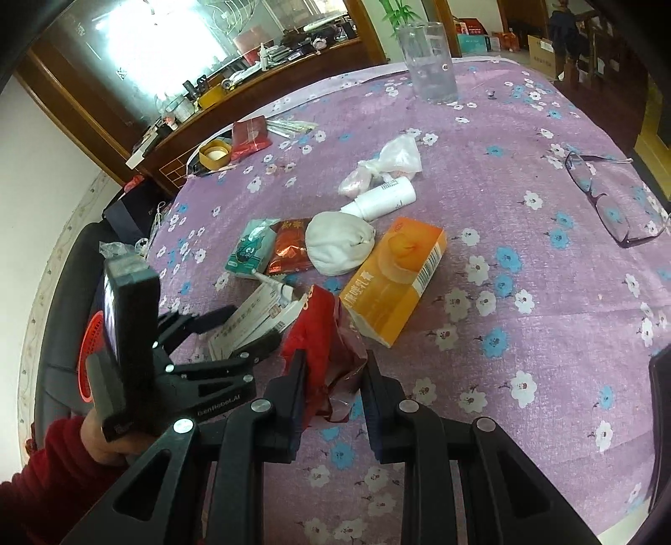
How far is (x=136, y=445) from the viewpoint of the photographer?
11.3 centimetres

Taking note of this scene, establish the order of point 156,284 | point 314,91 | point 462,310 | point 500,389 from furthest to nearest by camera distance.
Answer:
point 314,91
point 462,310
point 500,389
point 156,284

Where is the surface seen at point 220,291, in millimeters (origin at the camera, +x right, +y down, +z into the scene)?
(-139, 3, 306)

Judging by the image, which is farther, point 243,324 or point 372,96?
point 372,96

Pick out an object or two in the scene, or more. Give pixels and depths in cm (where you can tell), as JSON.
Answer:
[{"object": "white bottle", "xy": [383, 197], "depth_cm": 24.5}, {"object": "yellow tape roll", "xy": [215, 153], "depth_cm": 46.6}, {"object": "red plastic bag", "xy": [322, 331], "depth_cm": 10.3}, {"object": "red packet", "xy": [249, 136], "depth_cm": 46.0}, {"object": "crumpled clear bag", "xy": [394, 162]}, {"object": "glass jug", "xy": [427, 63]}]

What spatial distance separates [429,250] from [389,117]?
294 mm

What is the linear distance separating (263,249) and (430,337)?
0.631 ft

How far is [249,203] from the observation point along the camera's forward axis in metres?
0.37

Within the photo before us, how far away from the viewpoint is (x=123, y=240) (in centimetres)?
101.8

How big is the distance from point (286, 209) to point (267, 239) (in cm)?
6.9

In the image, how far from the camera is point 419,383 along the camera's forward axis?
0.18 m

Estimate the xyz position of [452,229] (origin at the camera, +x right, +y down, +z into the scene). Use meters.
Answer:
(0.116, -0.057, 0.220)

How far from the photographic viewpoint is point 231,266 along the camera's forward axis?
0.943 feet

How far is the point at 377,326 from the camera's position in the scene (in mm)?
187

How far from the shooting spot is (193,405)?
13.7cm

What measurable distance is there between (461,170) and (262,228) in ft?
0.81

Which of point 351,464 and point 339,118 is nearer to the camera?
point 351,464

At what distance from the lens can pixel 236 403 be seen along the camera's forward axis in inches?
6.52
